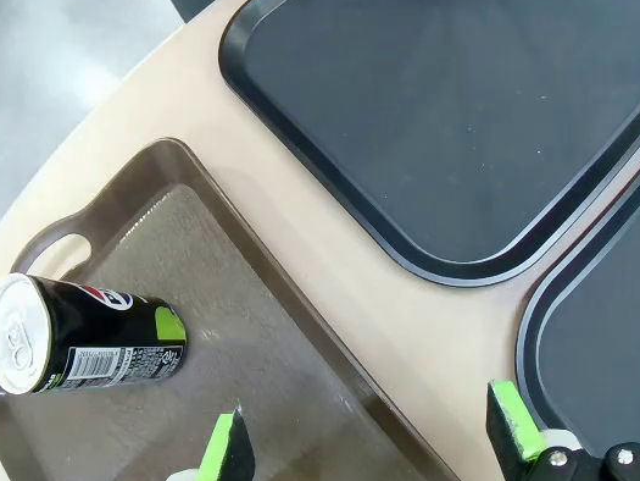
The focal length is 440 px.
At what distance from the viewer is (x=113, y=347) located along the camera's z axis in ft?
0.620

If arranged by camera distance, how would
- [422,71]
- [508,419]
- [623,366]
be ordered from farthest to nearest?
[422,71], [623,366], [508,419]

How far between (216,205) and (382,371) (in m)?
0.143

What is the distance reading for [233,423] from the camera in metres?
0.121

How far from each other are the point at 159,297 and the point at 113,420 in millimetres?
93

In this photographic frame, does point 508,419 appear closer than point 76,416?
Yes

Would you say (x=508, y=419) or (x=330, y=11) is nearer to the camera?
(x=508, y=419)

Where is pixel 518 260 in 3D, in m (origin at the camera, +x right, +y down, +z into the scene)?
(0.111, 0.010, 0.228)

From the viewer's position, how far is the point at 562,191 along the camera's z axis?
0.230 metres

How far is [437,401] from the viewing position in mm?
225

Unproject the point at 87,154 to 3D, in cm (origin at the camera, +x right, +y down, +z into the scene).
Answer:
(-18.1, -7.0, 30.8)

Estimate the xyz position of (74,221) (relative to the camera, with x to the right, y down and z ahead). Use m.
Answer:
(-0.171, -0.016, 0.276)

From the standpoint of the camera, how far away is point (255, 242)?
25.8cm

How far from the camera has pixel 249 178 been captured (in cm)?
27.3

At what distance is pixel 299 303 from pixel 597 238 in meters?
0.179

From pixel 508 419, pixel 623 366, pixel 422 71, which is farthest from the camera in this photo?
pixel 422 71

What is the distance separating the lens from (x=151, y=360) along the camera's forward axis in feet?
0.733

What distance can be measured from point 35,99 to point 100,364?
1585 millimetres

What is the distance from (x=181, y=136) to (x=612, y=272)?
0.950 ft

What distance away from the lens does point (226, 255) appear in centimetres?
26.4

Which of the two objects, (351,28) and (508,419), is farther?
(351,28)

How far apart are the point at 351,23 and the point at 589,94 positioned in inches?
6.51

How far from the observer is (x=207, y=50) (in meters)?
0.302
